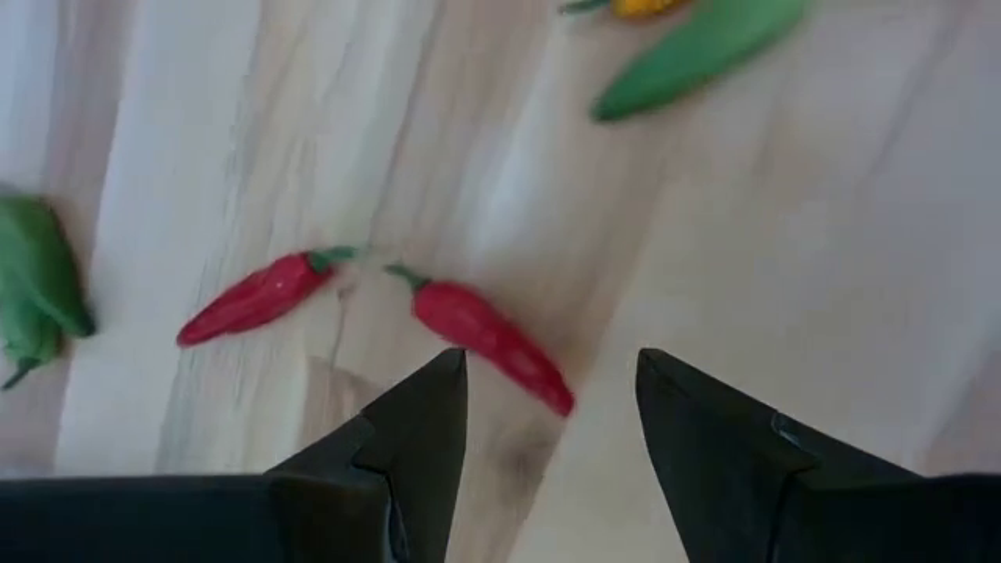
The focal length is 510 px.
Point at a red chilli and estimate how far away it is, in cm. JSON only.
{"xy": [454, 311], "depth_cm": 14.2}
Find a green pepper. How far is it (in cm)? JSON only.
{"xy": [735, 25], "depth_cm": 11.6}
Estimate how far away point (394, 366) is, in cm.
15.9
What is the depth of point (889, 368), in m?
0.129
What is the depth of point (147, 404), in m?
0.182
